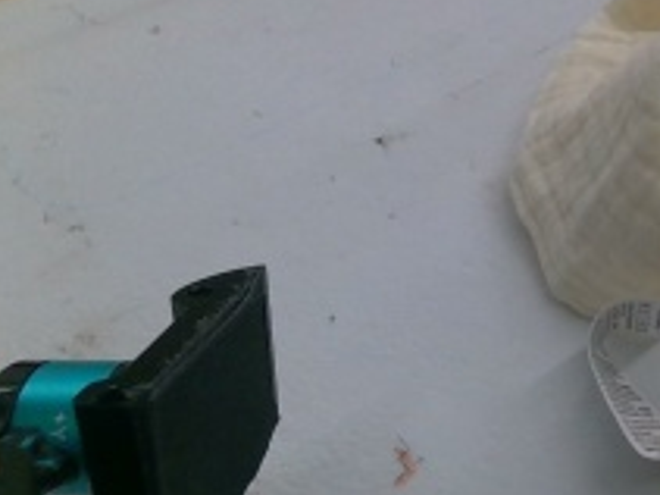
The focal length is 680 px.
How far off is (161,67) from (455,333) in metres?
0.206

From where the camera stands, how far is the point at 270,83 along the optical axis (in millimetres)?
311

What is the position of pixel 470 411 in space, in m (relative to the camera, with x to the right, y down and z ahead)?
(0.038, 0.044, 0.178)

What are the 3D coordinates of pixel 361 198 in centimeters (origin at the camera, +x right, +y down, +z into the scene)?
(1.2, -1.7, 24.7)

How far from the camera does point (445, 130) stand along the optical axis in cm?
26.9

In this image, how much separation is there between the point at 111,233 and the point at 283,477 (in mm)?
119

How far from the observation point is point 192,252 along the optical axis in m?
0.240

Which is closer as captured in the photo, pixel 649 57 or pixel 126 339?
pixel 649 57

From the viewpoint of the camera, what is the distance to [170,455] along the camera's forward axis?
2.88 inches

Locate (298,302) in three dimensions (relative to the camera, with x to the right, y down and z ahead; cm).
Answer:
(-0.9, 1.7, 21.6)

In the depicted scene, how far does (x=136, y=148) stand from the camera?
0.289 m

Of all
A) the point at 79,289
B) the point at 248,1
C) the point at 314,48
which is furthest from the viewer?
the point at 248,1

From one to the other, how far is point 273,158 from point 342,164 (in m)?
0.028

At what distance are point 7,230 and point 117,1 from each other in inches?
6.94

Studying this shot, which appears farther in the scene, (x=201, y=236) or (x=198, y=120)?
(x=198, y=120)

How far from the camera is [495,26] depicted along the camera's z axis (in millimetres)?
320

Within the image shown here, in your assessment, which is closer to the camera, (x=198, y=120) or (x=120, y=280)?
(x=120, y=280)

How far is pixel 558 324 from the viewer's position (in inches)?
7.60

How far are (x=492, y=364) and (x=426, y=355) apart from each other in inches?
0.75

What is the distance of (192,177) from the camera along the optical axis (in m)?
0.270

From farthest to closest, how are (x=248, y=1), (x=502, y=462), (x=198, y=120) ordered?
1. (x=248, y=1)
2. (x=198, y=120)
3. (x=502, y=462)

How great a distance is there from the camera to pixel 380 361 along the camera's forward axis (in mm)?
195

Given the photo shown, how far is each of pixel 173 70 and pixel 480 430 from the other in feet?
0.752
